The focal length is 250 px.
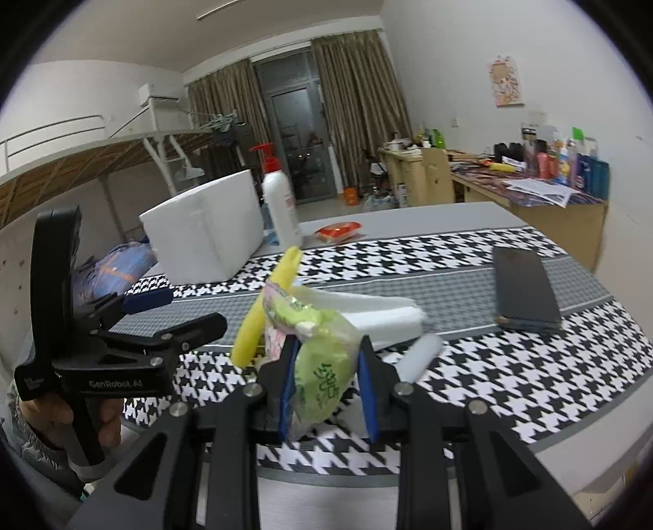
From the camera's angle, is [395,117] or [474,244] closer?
[474,244]

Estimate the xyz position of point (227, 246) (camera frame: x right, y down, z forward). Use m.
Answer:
(-0.168, -0.054, 0.397)

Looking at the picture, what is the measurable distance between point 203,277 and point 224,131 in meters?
2.938

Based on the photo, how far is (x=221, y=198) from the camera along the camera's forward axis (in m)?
0.379

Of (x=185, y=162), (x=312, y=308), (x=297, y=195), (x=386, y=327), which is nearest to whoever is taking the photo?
(x=312, y=308)

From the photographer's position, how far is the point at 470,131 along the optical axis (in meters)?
1.467

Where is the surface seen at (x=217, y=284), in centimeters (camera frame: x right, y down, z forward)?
(-19.0, 1.1, 40.5)

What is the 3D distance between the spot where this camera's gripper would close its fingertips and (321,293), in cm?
7.7

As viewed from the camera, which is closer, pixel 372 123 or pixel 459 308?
pixel 459 308

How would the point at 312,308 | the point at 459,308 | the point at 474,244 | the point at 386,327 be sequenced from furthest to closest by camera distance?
the point at 474,244
the point at 459,308
the point at 386,327
the point at 312,308

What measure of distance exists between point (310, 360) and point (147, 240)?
236.2cm

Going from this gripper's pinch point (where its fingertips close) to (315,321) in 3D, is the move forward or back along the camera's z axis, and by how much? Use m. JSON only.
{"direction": "back", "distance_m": 0.024}

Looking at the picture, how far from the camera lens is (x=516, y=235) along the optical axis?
34.4 cm

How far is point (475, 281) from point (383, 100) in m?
3.840

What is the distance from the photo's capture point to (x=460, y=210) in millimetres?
482

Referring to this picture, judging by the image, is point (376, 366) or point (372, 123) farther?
point (372, 123)

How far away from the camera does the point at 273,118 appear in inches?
132.10

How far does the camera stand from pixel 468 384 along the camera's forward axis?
16.1 centimetres

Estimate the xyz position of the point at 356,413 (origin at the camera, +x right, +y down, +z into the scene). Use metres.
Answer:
(0.020, 0.096, 0.158)

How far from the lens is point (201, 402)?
7.66 inches

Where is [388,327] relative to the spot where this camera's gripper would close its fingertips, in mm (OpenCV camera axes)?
(49, 4, 69)

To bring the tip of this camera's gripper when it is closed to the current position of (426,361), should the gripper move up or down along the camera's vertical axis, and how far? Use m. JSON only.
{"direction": "down", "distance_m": 0.031}

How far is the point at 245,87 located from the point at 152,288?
13.006 feet

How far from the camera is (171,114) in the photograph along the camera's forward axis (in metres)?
2.712

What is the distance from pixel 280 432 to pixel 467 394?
6.24 inches

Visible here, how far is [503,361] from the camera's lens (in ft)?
0.547

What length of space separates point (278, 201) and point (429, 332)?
0.311m
